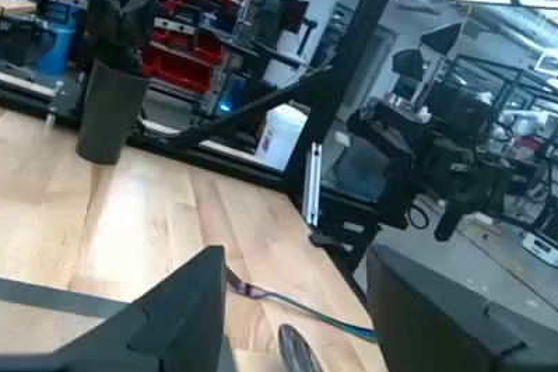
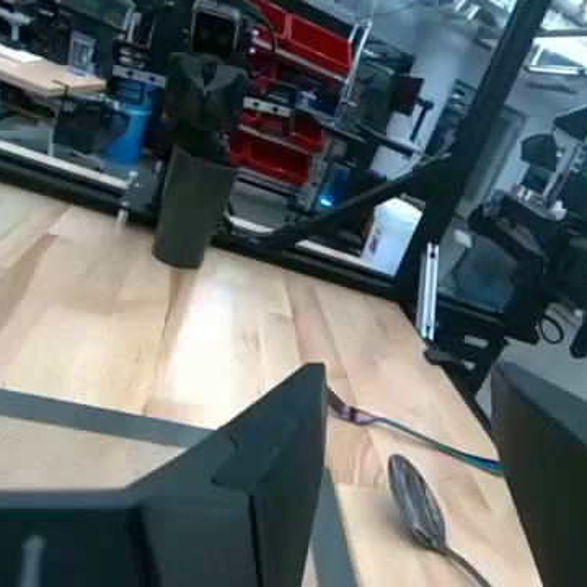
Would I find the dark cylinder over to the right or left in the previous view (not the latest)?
left
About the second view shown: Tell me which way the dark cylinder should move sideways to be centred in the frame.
right
